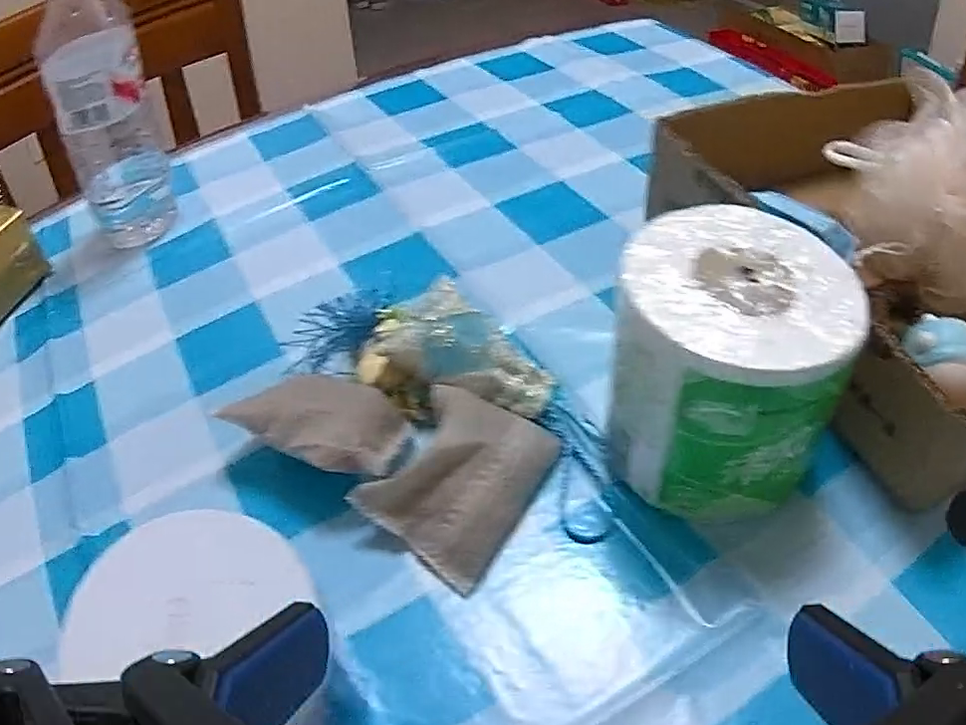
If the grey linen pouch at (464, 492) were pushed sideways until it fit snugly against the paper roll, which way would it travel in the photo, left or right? Right.
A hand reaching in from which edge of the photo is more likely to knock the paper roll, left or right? Right.
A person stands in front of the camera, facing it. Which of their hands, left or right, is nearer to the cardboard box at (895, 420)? Left.
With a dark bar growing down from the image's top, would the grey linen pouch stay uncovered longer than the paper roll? Yes.
